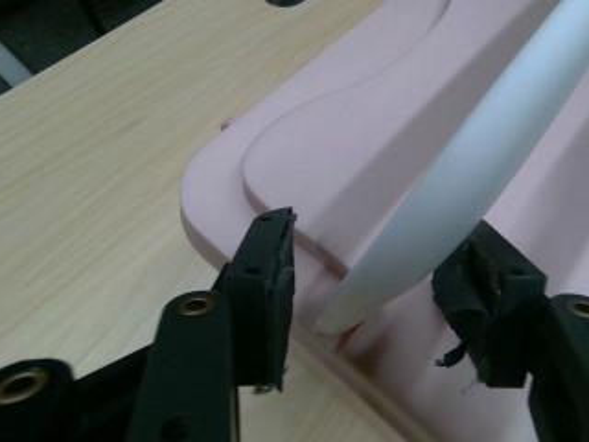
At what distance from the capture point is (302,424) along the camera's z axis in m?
0.23

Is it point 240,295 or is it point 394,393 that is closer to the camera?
point 240,295

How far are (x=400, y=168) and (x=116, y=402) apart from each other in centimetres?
12.0

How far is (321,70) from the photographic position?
185mm

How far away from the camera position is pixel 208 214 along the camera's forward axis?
0.519 ft

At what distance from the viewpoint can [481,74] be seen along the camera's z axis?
17.1 cm

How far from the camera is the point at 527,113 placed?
0.219ft

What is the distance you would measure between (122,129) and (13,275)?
135mm

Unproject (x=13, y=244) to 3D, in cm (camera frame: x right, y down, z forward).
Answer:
(-19.9, 1.6, 30.2)

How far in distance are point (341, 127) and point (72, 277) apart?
22.4 cm

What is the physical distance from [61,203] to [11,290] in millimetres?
68

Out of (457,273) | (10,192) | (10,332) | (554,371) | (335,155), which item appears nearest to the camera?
(554,371)

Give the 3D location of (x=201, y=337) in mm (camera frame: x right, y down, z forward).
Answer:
(-15, 18, 65)

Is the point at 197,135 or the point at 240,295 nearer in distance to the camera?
the point at 240,295

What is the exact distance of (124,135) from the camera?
34.2 cm

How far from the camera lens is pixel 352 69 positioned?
183 mm

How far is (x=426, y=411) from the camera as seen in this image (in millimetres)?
98
